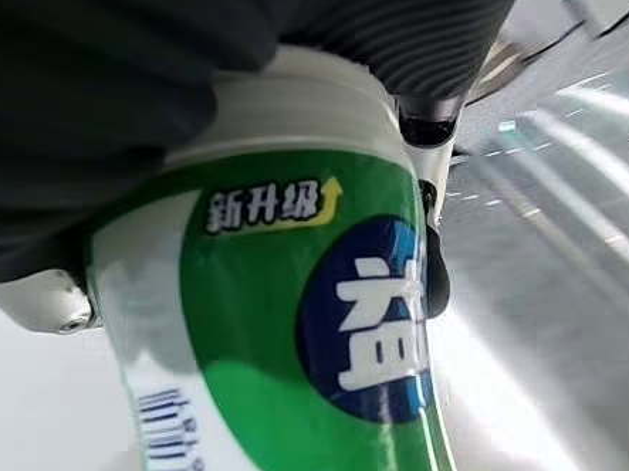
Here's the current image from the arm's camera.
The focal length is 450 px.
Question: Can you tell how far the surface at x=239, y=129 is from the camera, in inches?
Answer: I'd estimate 2.5 inches.

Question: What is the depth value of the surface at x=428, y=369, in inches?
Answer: Roughly 2.8 inches.

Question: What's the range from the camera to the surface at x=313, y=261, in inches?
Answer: The depth is 2.5 inches.

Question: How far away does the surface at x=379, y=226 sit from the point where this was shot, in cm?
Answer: 6.7 centimeters or so.

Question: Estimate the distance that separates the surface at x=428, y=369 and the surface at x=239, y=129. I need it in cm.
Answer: 4.7 centimeters or so.

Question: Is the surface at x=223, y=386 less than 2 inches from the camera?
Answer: No.

